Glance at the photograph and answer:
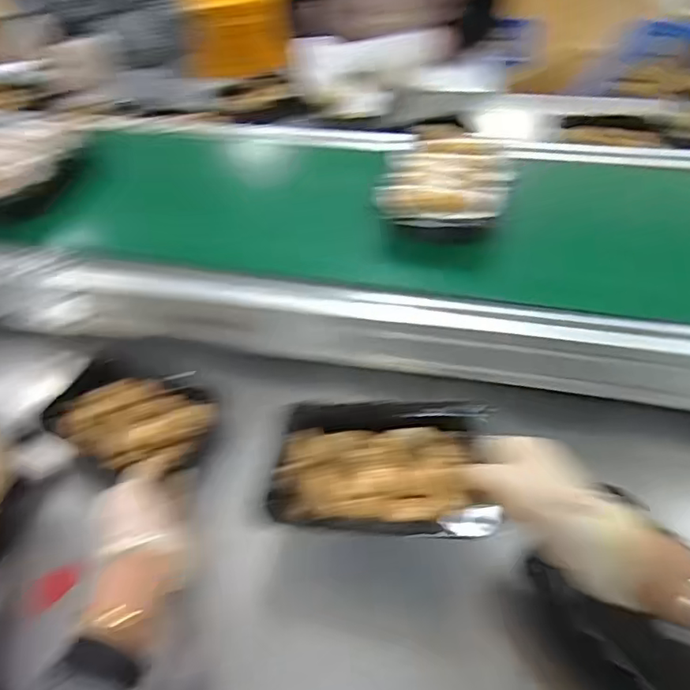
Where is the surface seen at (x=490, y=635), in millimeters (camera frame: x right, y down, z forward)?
(126, 251, 463)

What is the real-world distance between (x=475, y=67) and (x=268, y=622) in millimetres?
1180

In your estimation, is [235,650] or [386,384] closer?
[235,650]

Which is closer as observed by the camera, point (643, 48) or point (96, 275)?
point (96, 275)

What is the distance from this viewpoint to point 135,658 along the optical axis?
15.15 inches

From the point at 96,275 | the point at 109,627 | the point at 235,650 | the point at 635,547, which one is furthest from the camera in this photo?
the point at 96,275

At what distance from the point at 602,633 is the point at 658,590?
14.3 cm

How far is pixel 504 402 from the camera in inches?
26.24

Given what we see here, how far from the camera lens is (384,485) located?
0.442 metres

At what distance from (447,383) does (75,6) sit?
4.229 feet

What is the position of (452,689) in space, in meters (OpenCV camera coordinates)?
(0.091, 0.291, 0.451)

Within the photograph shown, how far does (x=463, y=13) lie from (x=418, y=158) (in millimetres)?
739

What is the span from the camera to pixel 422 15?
116.0 centimetres

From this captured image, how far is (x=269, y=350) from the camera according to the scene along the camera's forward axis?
66.7 cm

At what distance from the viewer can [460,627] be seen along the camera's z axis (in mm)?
471

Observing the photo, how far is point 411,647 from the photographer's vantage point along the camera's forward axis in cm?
46.7

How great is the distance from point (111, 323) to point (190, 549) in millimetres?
298

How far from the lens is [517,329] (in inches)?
23.25

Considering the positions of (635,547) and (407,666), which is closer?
(635,547)

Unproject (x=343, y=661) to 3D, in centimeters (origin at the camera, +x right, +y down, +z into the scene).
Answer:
(-0.2, 27.1, 45.8)

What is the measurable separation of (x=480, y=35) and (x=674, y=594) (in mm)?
1198

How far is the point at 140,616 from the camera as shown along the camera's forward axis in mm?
395

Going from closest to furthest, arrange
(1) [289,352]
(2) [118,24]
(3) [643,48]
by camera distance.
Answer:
(1) [289,352]
(2) [118,24]
(3) [643,48]
